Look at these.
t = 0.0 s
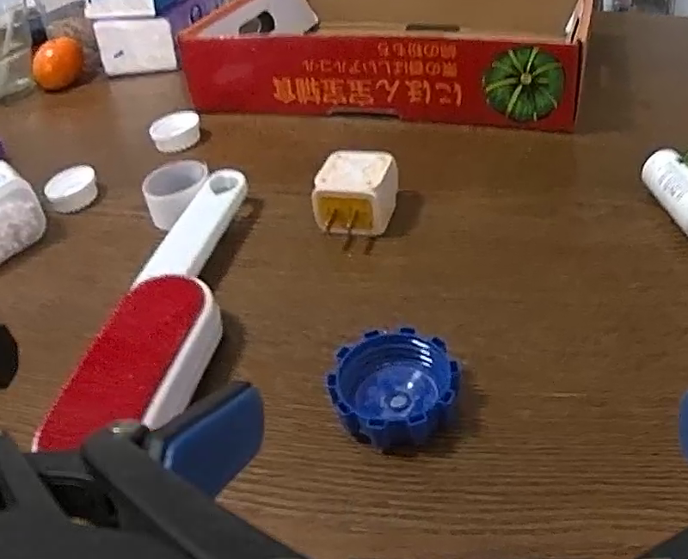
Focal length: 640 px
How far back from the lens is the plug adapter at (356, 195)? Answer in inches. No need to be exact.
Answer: around 14 inches
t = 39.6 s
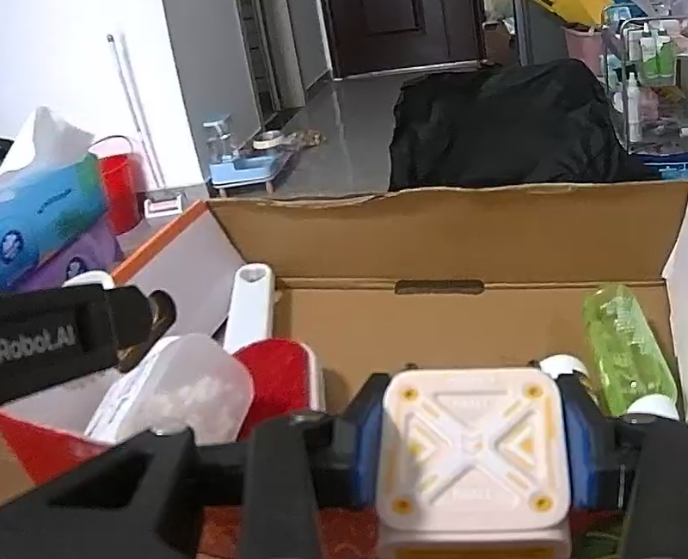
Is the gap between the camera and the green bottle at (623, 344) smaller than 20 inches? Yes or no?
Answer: yes
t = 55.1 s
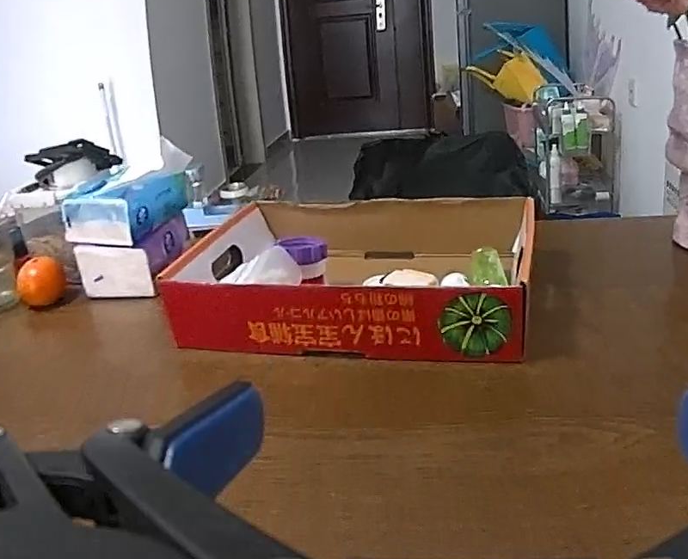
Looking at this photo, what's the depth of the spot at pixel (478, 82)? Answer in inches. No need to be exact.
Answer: around 122 inches
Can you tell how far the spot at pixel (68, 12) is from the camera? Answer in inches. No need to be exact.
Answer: around 110 inches
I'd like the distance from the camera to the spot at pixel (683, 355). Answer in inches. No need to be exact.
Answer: around 19 inches
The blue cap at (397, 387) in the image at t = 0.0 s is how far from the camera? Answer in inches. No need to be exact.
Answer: around 11 inches
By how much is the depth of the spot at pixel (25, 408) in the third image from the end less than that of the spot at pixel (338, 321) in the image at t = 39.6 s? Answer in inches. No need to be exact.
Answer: 4 inches
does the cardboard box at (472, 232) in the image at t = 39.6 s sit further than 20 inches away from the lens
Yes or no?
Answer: no
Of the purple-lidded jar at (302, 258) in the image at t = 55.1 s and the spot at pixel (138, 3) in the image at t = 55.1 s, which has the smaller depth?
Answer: the purple-lidded jar at (302, 258) in the image at t = 55.1 s
